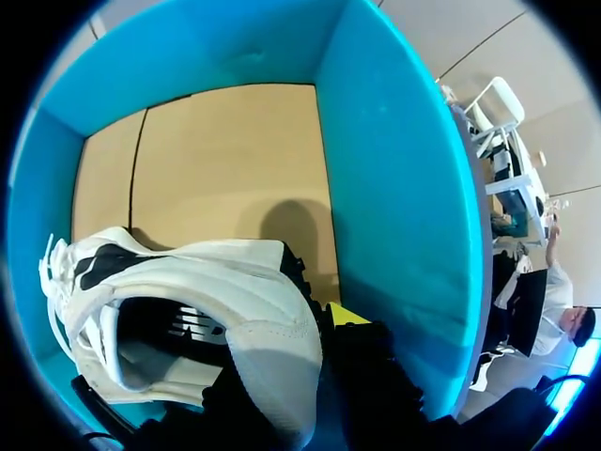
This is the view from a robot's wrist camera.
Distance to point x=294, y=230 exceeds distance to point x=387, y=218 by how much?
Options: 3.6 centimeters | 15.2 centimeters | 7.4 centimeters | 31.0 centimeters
7.4 centimeters
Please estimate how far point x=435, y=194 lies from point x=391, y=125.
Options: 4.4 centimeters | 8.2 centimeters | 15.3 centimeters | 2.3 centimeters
4.4 centimeters
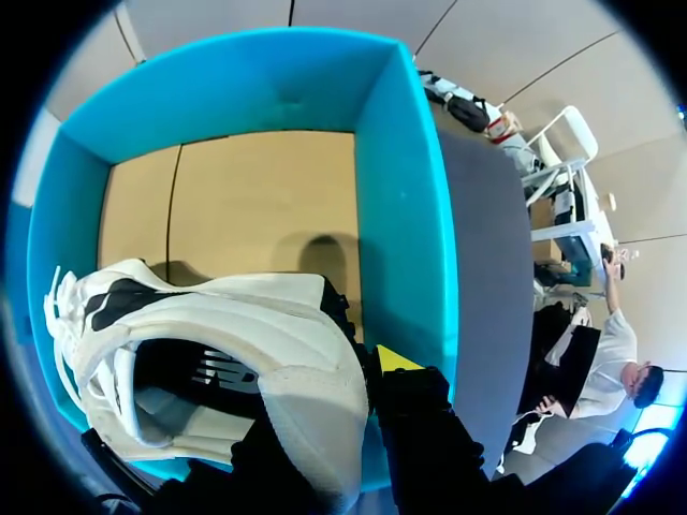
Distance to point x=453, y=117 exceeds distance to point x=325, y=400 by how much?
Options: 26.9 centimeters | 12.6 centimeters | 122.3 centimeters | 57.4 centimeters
122.3 centimeters
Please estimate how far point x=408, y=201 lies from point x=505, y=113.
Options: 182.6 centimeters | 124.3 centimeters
182.6 centimeters
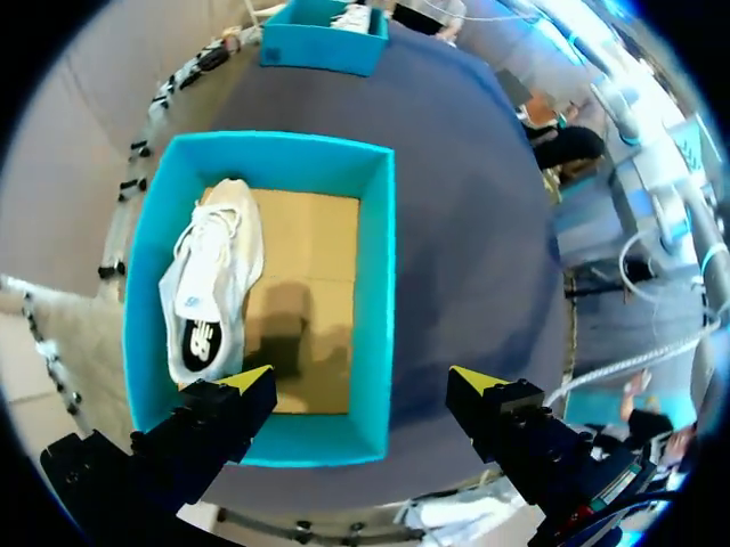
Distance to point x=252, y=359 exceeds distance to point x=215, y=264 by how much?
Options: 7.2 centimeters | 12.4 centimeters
7.2 centimeters
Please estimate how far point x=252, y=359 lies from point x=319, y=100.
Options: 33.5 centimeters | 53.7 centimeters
53.7 centimeters
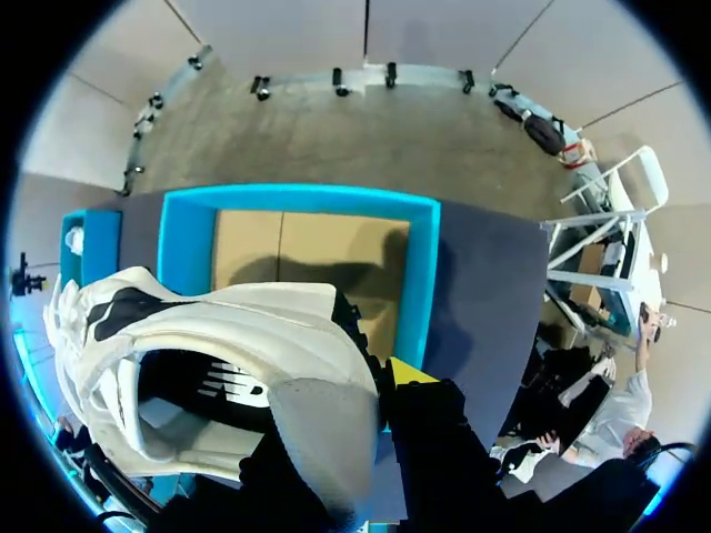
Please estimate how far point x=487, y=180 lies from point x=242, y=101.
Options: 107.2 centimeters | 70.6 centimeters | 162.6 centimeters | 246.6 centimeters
162.6 centimeters
